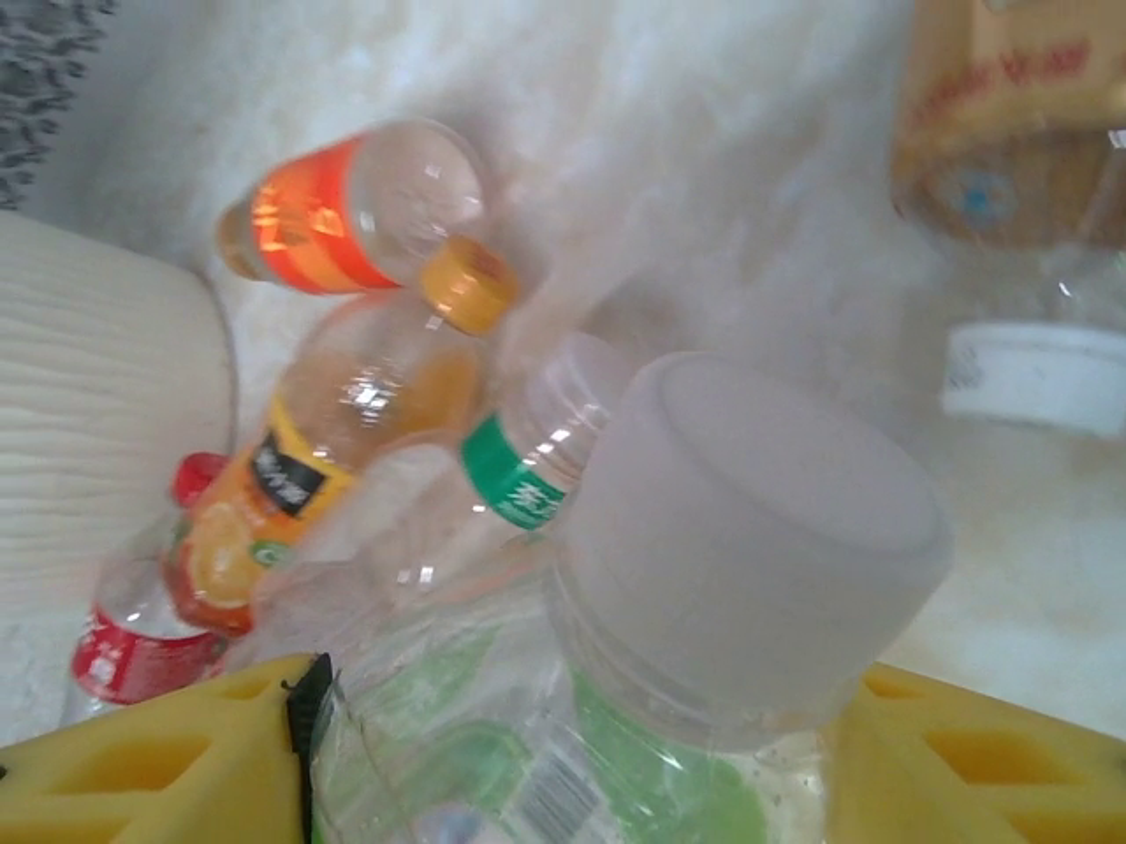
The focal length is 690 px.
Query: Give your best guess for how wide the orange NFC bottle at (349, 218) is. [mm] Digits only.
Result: 52
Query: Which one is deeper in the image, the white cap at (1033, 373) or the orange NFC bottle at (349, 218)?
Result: orange NFC bottle
